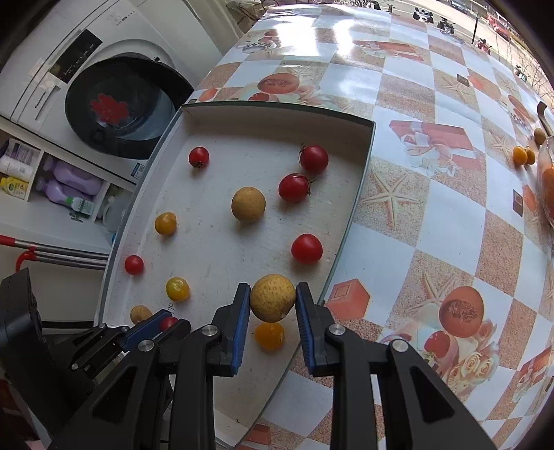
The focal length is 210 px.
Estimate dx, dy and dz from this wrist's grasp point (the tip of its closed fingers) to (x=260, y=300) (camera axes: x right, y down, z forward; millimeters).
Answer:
(-7, -4, -24)

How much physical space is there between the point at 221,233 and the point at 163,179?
0.112 m

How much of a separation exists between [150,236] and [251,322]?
5.90 inches

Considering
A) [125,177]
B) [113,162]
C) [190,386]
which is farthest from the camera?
[125,177]

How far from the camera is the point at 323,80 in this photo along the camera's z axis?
190mm

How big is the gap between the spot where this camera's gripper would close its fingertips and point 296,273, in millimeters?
35

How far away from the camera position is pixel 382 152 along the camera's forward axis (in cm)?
15.8

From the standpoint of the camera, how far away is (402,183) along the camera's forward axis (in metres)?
0.148

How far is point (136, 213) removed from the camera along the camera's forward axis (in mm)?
203

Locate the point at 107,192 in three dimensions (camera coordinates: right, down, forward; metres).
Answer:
(-0.737, -0.198, 0.728)

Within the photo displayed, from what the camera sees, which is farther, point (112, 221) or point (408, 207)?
point (112, 221)

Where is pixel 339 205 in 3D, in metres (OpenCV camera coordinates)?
(0.052, -0.024, 0.159)

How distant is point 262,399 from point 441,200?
8.92 inches

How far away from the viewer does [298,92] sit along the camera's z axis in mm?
196

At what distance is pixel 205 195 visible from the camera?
0.198 meters

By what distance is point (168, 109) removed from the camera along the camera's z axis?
0.630 metres

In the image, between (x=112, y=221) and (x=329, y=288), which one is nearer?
(x=329, y=288)

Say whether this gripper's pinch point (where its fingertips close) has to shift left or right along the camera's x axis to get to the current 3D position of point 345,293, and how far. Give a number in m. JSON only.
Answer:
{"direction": "right", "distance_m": 0.054}

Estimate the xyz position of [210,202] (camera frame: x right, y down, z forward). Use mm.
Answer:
(-59, -32, 194)

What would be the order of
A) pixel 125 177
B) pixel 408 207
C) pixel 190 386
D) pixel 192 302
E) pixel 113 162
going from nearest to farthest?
pixel 190 386 → pixel 408 207 → pixel 192 302 → pixel 113 162 → pixel 125 177

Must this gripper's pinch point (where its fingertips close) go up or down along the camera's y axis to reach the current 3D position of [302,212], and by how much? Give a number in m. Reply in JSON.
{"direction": "up", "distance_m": 0.056}

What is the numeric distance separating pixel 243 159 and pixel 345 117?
0.102 m

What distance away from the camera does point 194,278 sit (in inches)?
7.22

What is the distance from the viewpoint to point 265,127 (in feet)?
0.622

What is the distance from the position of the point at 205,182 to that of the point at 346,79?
0.644 feet

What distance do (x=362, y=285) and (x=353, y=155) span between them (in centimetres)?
10.6

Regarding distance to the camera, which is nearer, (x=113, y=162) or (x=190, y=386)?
(x=190, y=386)
